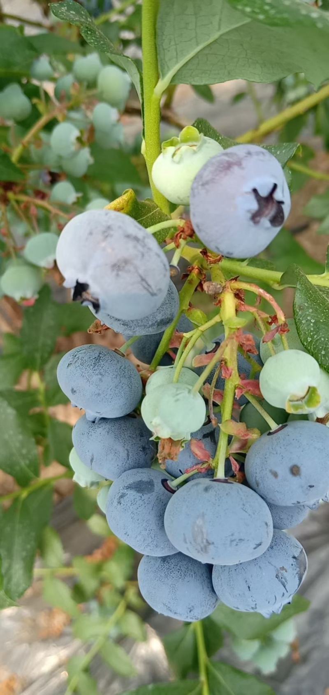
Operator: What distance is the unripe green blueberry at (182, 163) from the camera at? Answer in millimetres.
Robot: Approximately 109 millimetres.
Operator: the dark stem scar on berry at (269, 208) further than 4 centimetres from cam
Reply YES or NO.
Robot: YES.
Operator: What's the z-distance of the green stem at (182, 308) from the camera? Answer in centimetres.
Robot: Approximately 12.6 centimetres.
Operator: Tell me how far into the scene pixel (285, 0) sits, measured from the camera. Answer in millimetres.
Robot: Approximately 99 millimetres.
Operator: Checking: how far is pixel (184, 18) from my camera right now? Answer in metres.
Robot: Approximately 0.122 metres.
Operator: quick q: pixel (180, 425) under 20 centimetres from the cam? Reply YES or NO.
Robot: YES.
